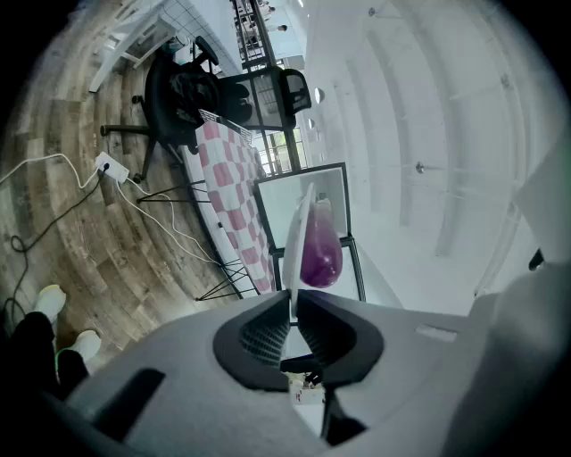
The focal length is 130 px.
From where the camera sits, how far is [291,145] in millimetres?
968

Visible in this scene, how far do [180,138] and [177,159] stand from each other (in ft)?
1.79

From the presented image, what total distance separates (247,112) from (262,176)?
1.594ft

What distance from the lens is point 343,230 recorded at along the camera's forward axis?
783 mm

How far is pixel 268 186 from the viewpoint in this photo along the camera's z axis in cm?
68.7

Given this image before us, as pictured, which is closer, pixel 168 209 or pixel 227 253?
pixel 168 209

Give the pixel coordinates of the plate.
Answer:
[297, 235]

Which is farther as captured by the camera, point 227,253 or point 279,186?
point 227,253

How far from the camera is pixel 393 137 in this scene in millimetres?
2604

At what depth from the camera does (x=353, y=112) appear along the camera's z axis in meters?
3.30

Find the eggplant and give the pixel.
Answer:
(320, 252)

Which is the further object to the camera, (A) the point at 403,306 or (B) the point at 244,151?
(A) the point at 403,306

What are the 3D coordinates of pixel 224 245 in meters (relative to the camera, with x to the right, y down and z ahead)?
(-0.712, 0.208, 1.417)

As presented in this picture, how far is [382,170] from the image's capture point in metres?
3.29

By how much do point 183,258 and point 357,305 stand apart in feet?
4.22

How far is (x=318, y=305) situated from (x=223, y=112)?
3.623 ft

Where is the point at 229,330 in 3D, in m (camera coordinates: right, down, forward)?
(-0.029, 0.051, 0.054)

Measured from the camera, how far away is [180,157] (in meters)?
0.92

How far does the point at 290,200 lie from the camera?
0.74 metres
